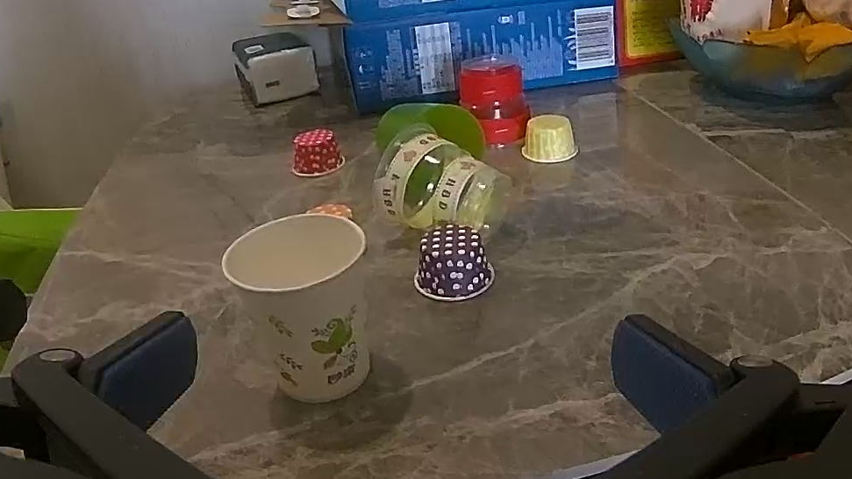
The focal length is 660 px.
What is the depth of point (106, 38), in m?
0.907
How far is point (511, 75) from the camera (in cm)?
59.4
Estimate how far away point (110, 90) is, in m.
0.936
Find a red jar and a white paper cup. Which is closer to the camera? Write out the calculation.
Red jar: pixel (493, 88), depth ~ 59.2 cm
White paper cup: pixel (308, 325), depth ~ 30.1 cm
Depths: 30.1 < 59.2
Closer: white paper cup
